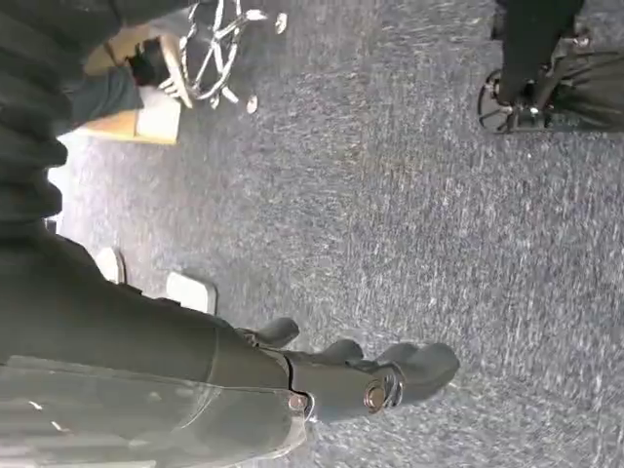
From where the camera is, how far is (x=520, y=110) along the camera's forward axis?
1.624ft

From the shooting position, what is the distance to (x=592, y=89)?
1.471 ft

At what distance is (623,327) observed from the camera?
17.18 inches

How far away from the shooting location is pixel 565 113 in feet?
1.539

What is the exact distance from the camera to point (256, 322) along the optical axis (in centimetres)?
93.8

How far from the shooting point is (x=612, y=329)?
1.455ft
